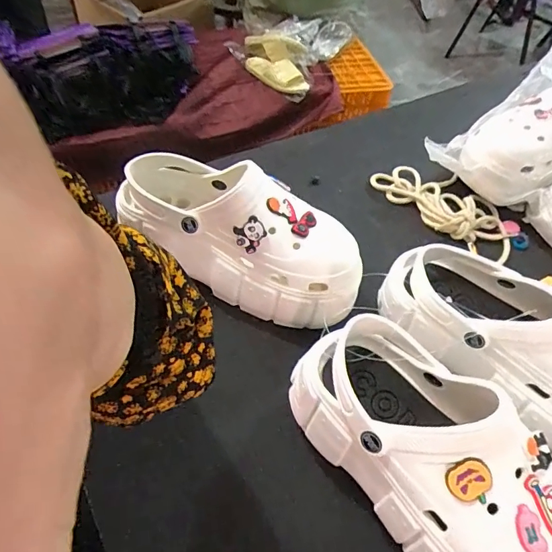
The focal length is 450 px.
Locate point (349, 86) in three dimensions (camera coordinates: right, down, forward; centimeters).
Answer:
(24.4, -62.9, 148.0)

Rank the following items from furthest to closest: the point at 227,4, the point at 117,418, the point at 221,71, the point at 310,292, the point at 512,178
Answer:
the point at 227,4 > the point at 221,71 > the point at 512,178 > the point at 310,292 > the point at 117,418

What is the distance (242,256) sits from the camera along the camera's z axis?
0.414m

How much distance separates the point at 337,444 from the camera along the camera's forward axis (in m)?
0.326

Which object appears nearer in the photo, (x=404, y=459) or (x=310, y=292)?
(x=404, y=459)

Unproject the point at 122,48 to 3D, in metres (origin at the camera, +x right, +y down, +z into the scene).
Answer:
(-0.409, -0.608, 1.189)

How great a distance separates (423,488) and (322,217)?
24.7cm

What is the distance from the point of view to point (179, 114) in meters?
1.342

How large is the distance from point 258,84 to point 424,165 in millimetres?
975

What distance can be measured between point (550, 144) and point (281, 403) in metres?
0.433

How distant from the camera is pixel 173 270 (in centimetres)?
22.5

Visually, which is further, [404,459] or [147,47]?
[147,47]

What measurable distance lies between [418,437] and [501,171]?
1.213ft

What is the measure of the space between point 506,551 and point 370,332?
0.162 m

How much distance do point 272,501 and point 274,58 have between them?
142.2 cm

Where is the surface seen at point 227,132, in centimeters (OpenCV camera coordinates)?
(-15.1, -45.1, 140.3)

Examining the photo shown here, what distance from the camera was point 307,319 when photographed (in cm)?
41.8

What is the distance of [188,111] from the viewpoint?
4.428 feet

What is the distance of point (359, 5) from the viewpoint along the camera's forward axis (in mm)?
1561

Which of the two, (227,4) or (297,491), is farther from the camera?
(227,4)

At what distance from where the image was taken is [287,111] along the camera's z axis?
144.7 centimetres

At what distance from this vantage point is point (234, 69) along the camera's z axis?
1.432m

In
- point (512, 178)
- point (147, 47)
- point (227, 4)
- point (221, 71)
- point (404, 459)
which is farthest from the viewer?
point (227, 4)
